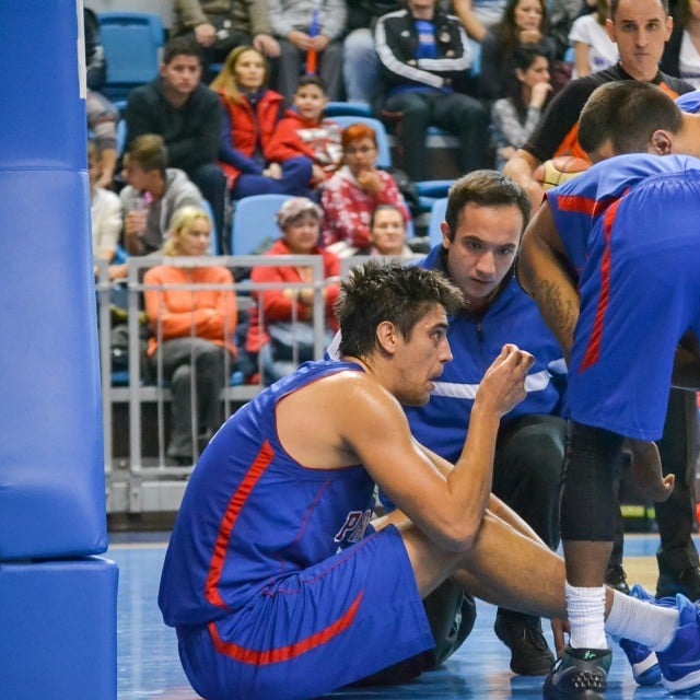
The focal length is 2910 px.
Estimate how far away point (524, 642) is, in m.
7.164
